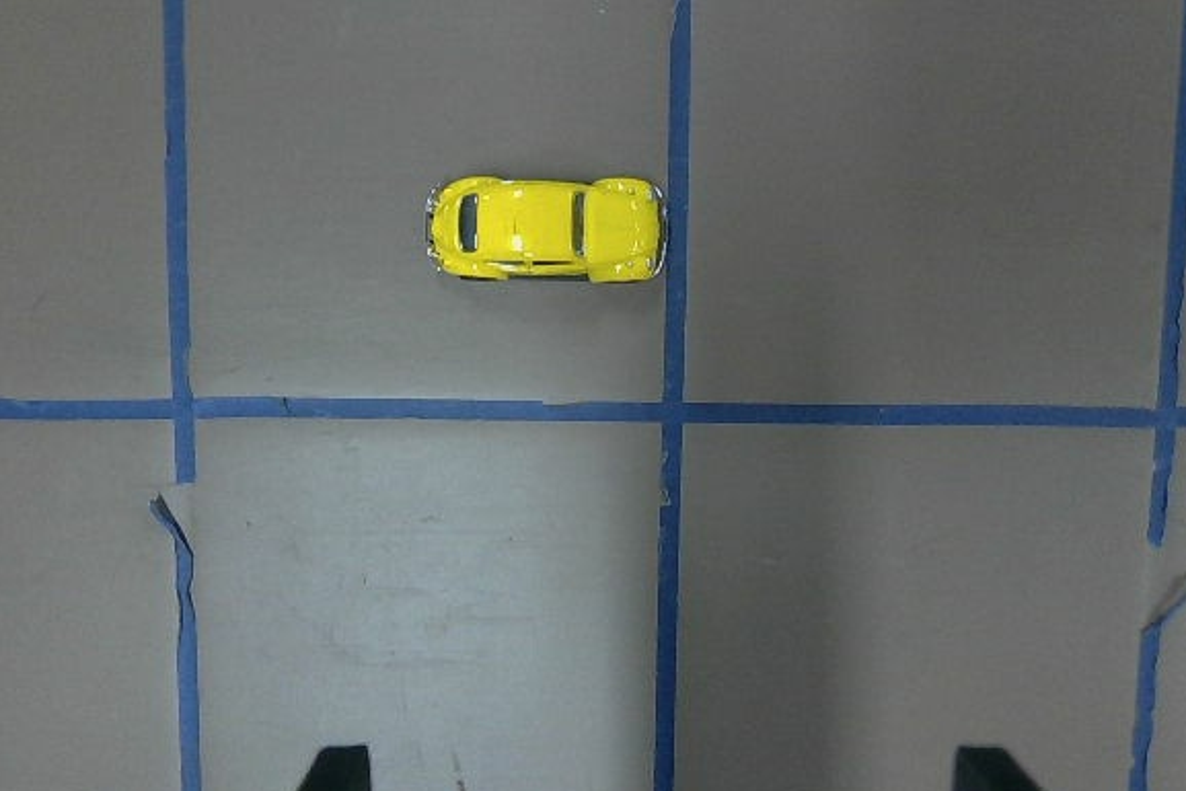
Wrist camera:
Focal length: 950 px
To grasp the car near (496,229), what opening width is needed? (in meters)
Approximately 0.042 m.

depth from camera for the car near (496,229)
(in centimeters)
Approximately 43.0 cm.

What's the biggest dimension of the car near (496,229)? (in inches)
Approximately 4.4 in.

